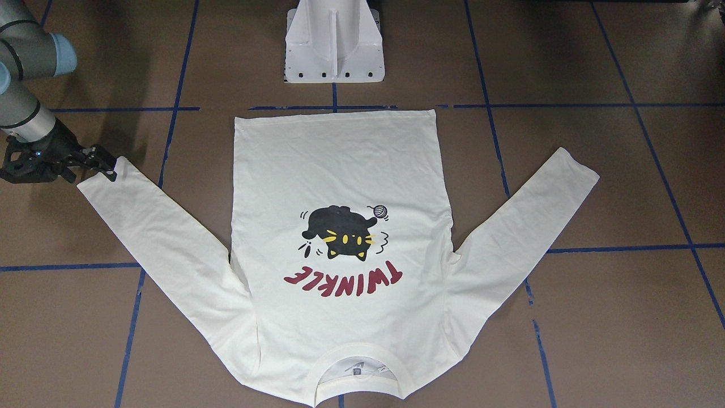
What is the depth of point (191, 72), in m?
1.019
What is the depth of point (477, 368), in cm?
75.4
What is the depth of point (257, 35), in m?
1.084
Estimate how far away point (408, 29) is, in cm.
112.6
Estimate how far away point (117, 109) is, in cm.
96.7
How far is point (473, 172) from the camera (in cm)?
93.5
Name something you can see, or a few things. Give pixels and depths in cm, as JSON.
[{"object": "cream long-sleeve cat shirt", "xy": [346, 281], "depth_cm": 81.1}]
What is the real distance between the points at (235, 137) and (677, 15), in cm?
136.5
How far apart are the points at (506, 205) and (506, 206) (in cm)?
0.3
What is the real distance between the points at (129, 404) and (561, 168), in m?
1.031
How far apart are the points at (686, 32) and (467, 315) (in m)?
1.149
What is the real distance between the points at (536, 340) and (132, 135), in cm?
101.1
